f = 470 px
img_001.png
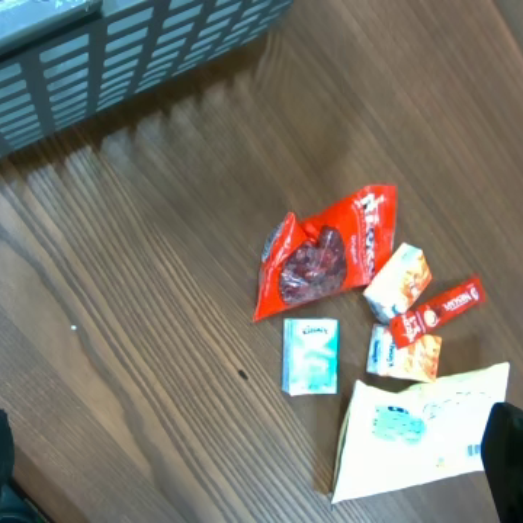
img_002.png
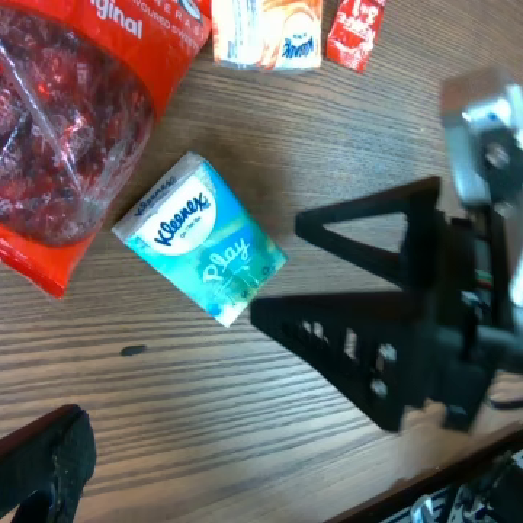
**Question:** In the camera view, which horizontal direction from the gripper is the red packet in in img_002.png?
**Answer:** right

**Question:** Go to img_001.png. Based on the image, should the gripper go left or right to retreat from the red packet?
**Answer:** left

